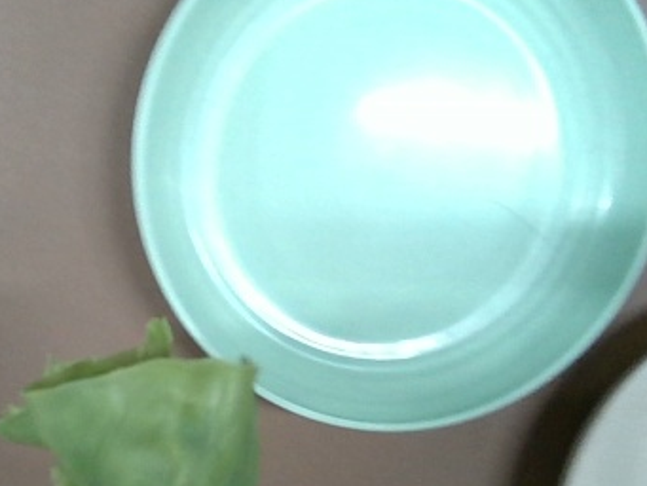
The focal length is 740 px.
Of the two, the mint-green plate located at (403, 149) and the green lettuce located at (147, 471), the farther is the mint-green plate.
Of the two, the spot at (422, 456) and the spot at (184, 173), the farther is the spot at (422, 456).
The estimated distance from the mint-green plate located at (403, 149) to the green lettuce located at (147, 471) is 19.8 cm.
Looking through the camera, the spot at (2, 329) is about 27.4 cm away.
The distance between the camera and the spot at (18, 306) comes out to 27.4 cm.
distance from the spot at (289, 111) to the spot at (18, 306) is roughly 12.9 cm
Measured point to point, the spot at (384, 185) and the spot at (422, 456) are 11.8 cm apart.
